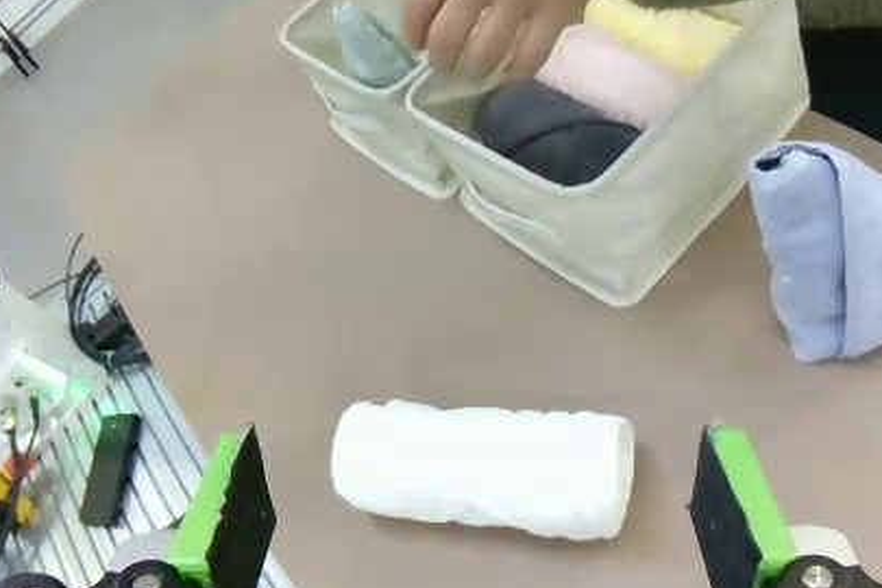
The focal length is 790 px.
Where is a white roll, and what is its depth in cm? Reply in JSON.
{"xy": [547, 475], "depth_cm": 47.5}
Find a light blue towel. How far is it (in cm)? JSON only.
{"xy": [872, 253], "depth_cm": 44.5}
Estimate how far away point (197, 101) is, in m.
1.04
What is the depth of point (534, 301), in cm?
65.1
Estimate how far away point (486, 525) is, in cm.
50.8
